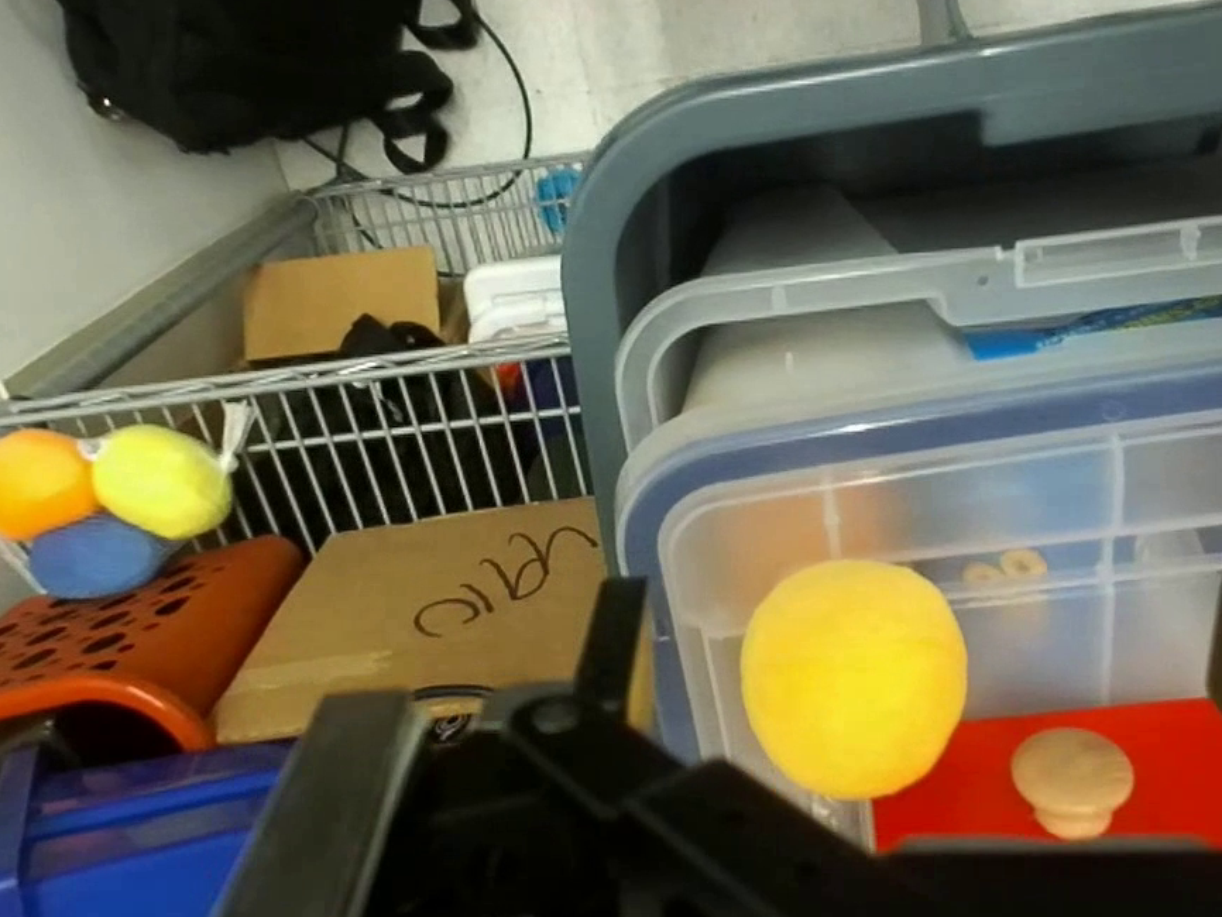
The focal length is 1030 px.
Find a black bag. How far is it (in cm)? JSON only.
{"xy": [261, 69], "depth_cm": 97.6}
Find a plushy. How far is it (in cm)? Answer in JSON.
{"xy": [853, 679], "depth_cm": 27.6}
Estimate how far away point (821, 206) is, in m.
0.515
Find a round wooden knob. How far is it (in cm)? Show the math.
Pixel: (1074, 772)
Edge pixels: (1030, 735), (1111, 816)
Apparent size = sqrt((1111 - 1030)**2 + (816 - 735)**2) = 115 px
True size ~ 3.5 cm
Distance = focal length * true size / apparent size = 1030 * 3.5 / 115 = 31.3 cm
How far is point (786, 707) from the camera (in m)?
0.283
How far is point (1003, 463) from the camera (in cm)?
30.2
